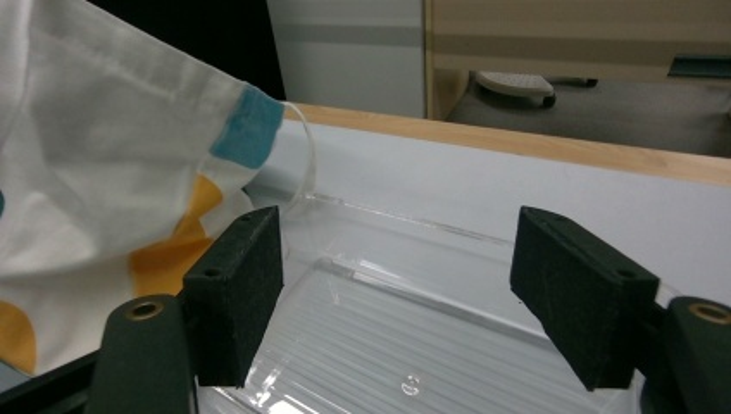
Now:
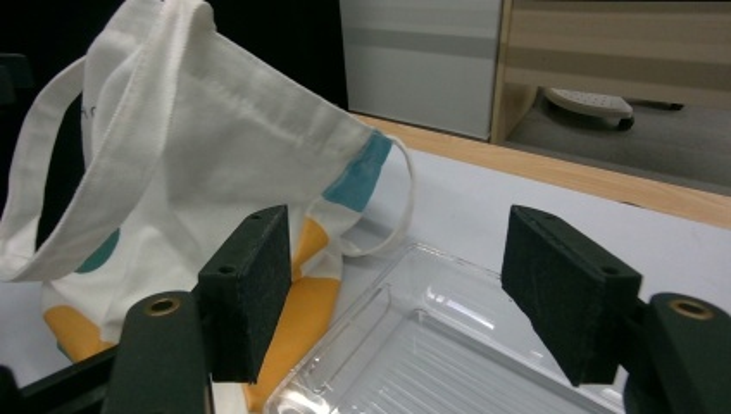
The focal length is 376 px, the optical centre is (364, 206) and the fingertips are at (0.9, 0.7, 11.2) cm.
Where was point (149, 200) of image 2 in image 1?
[29, 165]
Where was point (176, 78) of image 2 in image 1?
[28, 32]
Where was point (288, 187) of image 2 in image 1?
[172, 144]
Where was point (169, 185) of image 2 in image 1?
[43, 143]
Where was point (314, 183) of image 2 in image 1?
[197, 139]
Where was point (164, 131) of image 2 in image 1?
[21, 85]
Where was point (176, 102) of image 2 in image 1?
[33, 58]
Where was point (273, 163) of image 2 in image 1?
[149, 119]
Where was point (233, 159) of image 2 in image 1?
[108, 117]
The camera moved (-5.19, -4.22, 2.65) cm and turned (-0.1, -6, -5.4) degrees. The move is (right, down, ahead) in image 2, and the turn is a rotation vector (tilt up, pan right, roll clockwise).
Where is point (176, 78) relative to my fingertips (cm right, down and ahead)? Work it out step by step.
In image 1: (28, 32)
Lens distortion: small
Without the rotation = (28, 32) rotated by (0.1, 6, 5.4) degrees = (109, 18)
Parallax in x = 109 - 176 = -67 px
Pixels from centre = 109 - 364 = -255 px
Depth = (focal length * move right - pixels from centre * move ahead) / parallax = (376 * (-5.19) - (-255) * 2.65) / (-67) = (-1951.44 - (-675.75)) / (-67) = -1275.69 / (-67) = 19.0 cm
Right of the camera = (x - centre x) * depth / focal length = (176 - 364) * 19.0 / 376 = -9.5 cm
Down from the camera = (y - centre y) * depth / focal length = (78 - 206) * 19.0 / 376 = -6.5 cm
From the fingertips = (right, down, depth) - fingertips = (-9.5, -6.5, 19.0) - (0.9, 0.7, 11.2) = (-10.4, -7.2, 7.8) cm
Between the fingers? no
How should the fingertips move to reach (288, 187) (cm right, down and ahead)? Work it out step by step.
In image 1: (172, 144)
Lens distortion: small
Without the rotation = (172, 144) rotated by (0.1, 6, 5.4) degrees = (225, 131)
Parallax in x = 225 - 288 = -63 px
Pixels from centre = 225 - 364 = -139 px
Depth = (focal length * move right - pixels from centre * move ahead) / parallax = (376 * (-5.19) - (-139) * 2.65) / (-63) = (-1951.44 - (-368.35)) / (-63) = -1583.09 / (-63) = 25.1 cm
Right of the camera = (x - centre x) * depth / focal length = (288 - 364) * 25.1 / 376 = -5.1 cm
Down from the camera = (y - centre y) * depth / focal length = (187 - 206) * 25.1 / 376 = -1.3 cm
From the fingertips = (right, down, depth) - fingertips = (-5.1, -1.3, 25.1) - (0.9, 0.7, 11.2) = (-6.0, -2.0, 13.9) cm
Between the fingers? no
